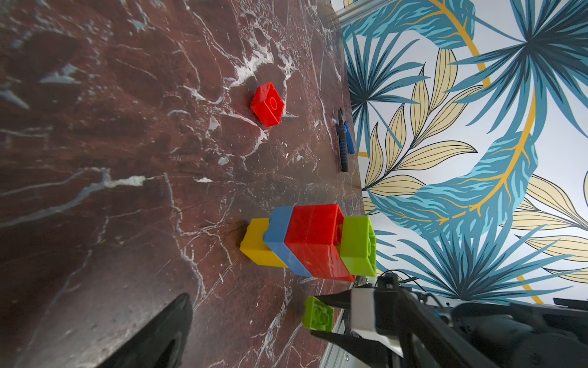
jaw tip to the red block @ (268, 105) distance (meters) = 0.191
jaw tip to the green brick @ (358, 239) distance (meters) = 0.071
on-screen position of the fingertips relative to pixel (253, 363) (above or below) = above
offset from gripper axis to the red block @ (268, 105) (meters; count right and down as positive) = [-0.028, -0.057]
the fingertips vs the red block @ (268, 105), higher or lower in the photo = lower
